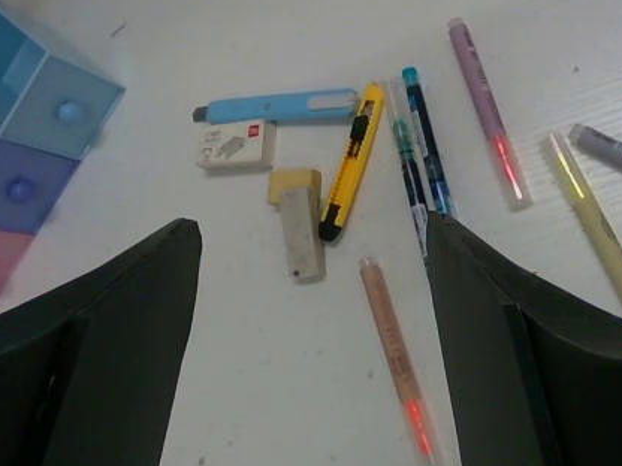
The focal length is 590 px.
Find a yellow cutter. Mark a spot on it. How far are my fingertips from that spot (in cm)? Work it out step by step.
Where the fingertips would meet: pixel (312, 229), depth ≈ 14.9 cm
Yellow cutter: pixel (341, 196), depth ≈ 36.2 cm
Forward = object depth − fingertip depth = 36.2 − 14.9 = 21.3 cm
Right of the fingertips ≈ 1.0 cm
Down from the fingertips ≈ 0.8 cm
Straight-line distance = √(forward² + right² + down²) = √(21.3² + 1.0² + 0.8²) = 21.3 cm
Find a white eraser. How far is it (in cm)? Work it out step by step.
Location: (229, 144)
Opposite edges: (236, 123), (237, 168)
Size in the image = √((237 − 236)² + (168 − 123)²) = 45 px
True size ≈ 3.2 cm
Depth = focal length × true size / size in the image = 590 × 3.2 / 45 = 42.0 cm
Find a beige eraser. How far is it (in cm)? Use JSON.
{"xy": [298, 176], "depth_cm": 37.4}
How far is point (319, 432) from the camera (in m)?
0.335
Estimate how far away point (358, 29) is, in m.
0.398
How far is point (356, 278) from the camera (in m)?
0.350
